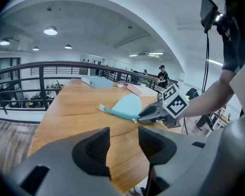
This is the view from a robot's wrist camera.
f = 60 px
Taking depth into account, the pouch seen at (129, 105) and point (131, 150) are 22 centimeters apart.
The distance from the camera to point (113, 96) exceeds that to the pouch seen at (129, 105) by 13 centimeters.
Of point (152, 87) and point (131, 150), the one in front from the camera's view is point (131, 150).
Point (117, 76) lies at roughly 115 centimeters from the camera.
Between point (111, 142) and point (137, 86), the lens is nearest to point (111, 142).
Point (119, 42) has a depth from the camera of 412 centimeters.
The segment joining point (119, 42) and point (137, 86) has a length of 551 centimeters.
